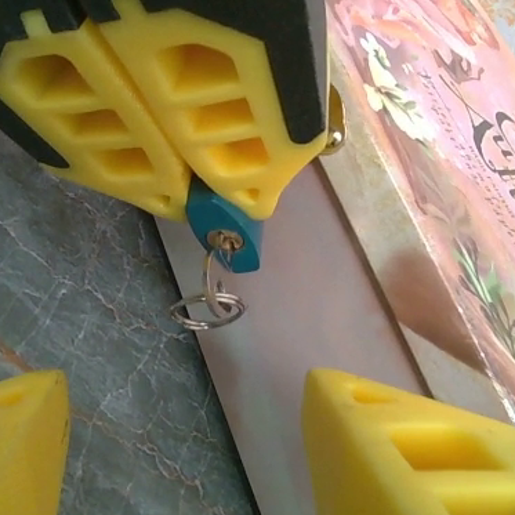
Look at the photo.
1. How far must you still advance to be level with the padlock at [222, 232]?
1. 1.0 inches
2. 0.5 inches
1
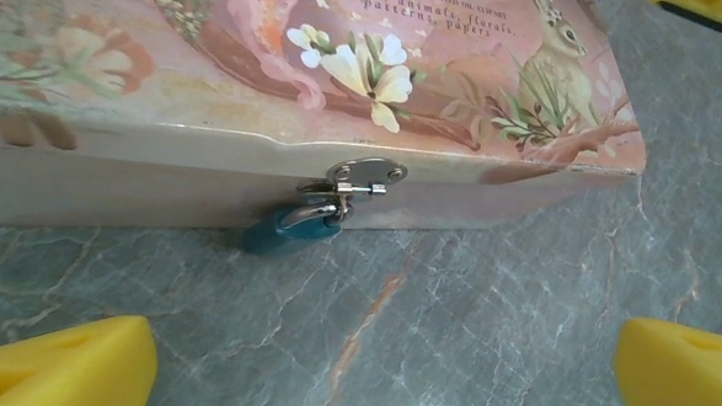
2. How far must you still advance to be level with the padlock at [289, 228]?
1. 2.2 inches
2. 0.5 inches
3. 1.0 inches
1
